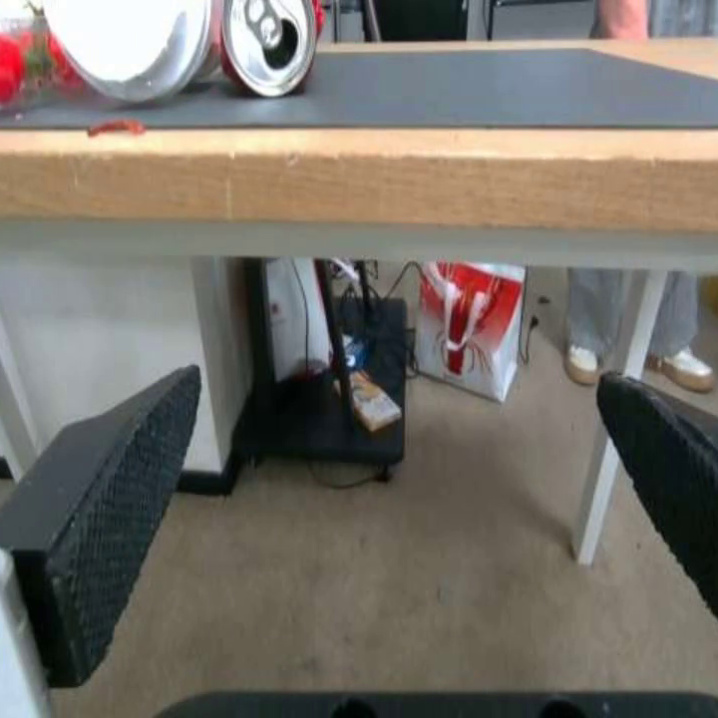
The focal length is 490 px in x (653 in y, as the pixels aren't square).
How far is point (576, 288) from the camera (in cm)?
150.4
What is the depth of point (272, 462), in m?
1.23
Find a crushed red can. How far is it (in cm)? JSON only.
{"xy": [269, 36], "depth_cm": 26.9}
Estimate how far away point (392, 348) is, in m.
1.46
